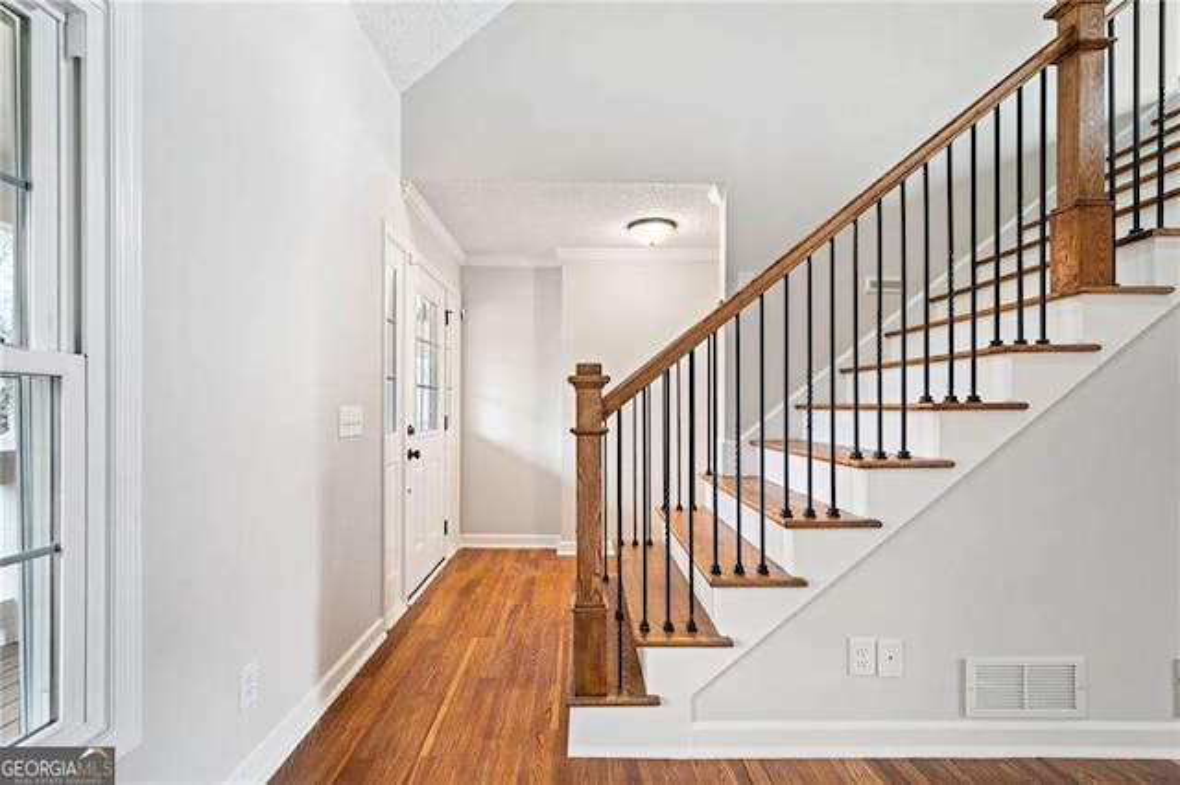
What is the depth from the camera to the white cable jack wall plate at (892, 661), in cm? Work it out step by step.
Opposite edges: (891, 639), (890, 678)
Physical span across the view ≈ 12.7 cm
Span in pixels = √((891 − 890)² + (678 − 639)²) = 39 px
Focal length ≈ 650 px
Depth = focal length × physical span ÷ span in pixels = 650 × 12.7 ÷ 39 = 211.7 cm
